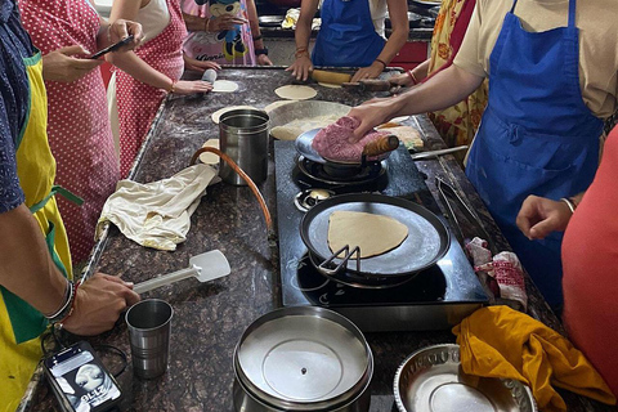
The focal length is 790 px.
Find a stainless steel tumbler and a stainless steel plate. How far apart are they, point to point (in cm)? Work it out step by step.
Stainless steel tumbler: pixel (149, 336), depth ≈ 121.6 cm
Stainless steel plate: pixel (304, 357), depth ≈ 120.9 cm
Gap in the image plane ≈ 23.8 cm
Depth gap = 121.6 - 120.9 = 0.7 cm
Total distance = √(gap in the image plane² + depth gap²) = √(23.8² + 0.7²) = 23.8 cm
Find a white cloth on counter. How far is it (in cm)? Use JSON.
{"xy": [157, 207], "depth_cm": 165.1}
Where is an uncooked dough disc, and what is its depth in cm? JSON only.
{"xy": [365, 232], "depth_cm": 146.0}
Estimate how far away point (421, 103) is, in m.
1.934
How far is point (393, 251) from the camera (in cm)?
142.6
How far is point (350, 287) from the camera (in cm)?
136.4
